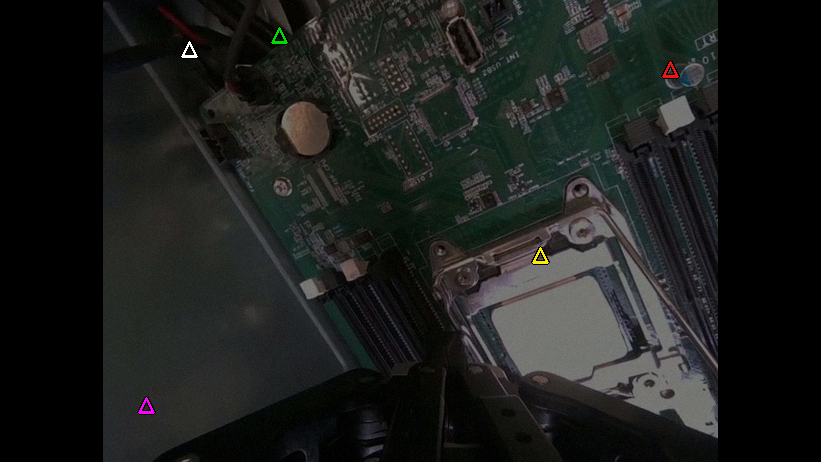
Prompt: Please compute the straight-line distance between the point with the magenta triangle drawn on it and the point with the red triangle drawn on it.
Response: 7.1 inches

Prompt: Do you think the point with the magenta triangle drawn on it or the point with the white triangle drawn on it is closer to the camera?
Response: the point with the magenta triangle drawn on it

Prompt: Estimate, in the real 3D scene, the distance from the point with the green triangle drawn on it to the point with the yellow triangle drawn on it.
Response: 5.2 inches

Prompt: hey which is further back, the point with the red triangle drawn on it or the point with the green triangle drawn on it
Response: the point with the green triangle drawn on it

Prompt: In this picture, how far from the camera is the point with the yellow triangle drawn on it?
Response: 5.4 inches

